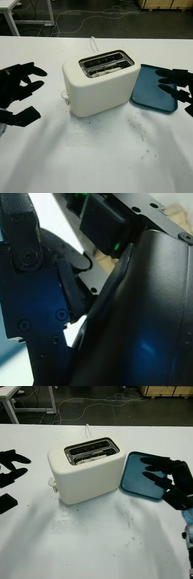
Q1. Identify whichever of the point at [37, 256] and the point at [173, 205] lies farther from the camera.
A1. The point at [173, 205].

Q2. Identify whichever of the point at [38, 301] and the point at [62, 226] lies farther from the camera.
A2. The point at [62, 226].

Q3. Identify whichever of the point at [54, 318] and the point at [170, 210] lies farther from the camera.
A3. The point at [170, 210].

Q4. how far away is the point at [22, 332] from the camera in this shot
Use centimeters.
A4. 7.3 cm.

